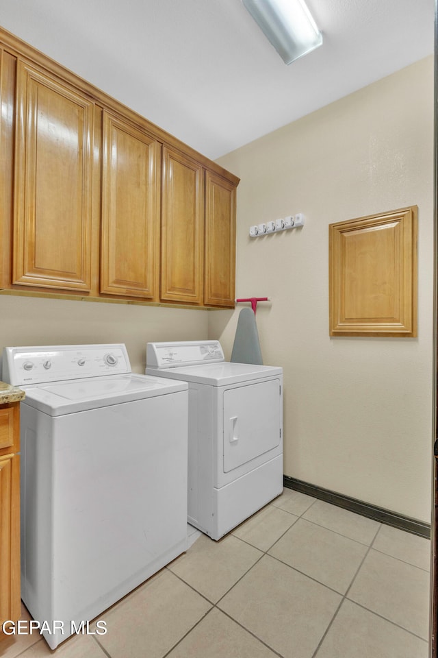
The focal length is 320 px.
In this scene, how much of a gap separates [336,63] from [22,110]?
1.73 meters

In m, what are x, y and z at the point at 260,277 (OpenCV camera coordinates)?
(0.34, -0.41, 2.62)

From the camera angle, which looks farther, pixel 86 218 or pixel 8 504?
pixel 86 218

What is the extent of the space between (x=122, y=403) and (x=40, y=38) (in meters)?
1.92

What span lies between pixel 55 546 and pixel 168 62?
2443 mm

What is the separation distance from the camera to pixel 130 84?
2006mm

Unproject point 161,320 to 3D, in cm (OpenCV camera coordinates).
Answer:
(-46, -7, 258)

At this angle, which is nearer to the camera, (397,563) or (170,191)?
(397,563)

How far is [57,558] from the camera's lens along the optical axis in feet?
3.96

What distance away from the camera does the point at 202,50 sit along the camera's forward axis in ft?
5.85

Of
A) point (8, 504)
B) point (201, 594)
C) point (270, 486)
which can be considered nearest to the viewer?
point (8, 504)

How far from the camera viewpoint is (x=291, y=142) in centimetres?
243

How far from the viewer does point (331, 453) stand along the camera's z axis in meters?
2.21

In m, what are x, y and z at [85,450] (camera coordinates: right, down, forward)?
(-0.53, 0.48, 1.28)

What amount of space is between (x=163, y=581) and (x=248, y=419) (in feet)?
2.94

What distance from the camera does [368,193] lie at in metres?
2.06

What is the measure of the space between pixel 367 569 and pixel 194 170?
2683mm

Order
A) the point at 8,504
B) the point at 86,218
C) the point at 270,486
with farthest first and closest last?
the point at 270,486, the point at 86,218, the point at 8,504

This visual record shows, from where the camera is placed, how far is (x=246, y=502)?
6.50 ft

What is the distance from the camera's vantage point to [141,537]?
4.86ft

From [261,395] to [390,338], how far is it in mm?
862

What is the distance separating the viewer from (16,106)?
4.90ft

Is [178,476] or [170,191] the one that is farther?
[170,191]
